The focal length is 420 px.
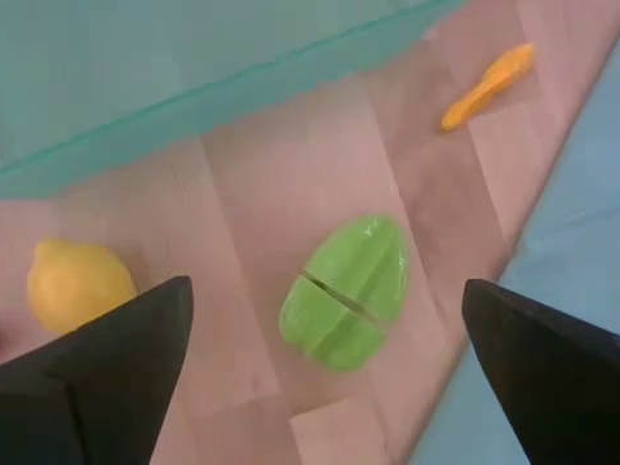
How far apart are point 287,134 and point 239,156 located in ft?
0.093

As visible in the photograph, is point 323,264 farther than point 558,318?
Yes

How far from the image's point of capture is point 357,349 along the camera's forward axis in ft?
0.629

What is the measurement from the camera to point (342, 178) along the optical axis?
227mm

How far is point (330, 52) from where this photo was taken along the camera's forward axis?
169mm

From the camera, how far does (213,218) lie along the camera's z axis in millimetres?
221

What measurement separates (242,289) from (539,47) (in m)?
0.214

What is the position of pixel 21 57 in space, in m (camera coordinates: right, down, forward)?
(-0.156, -0.094, 0.217)

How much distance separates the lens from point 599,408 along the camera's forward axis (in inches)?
2.77

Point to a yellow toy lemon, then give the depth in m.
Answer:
[79, 286], 0.175 m

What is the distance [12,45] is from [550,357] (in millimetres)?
277

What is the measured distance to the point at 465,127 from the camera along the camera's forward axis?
0.766 ft

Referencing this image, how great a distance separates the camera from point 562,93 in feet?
0.784

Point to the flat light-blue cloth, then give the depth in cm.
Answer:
[619, 194], 23.5 cm

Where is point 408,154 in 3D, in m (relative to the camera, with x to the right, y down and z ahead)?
(0.053, -0.043, 0.230)

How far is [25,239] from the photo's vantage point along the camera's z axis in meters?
0.214

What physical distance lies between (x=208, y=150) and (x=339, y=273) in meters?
0.096

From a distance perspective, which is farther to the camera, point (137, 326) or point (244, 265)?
point (244, 265)

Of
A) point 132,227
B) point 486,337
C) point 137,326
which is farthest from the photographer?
point 132,227
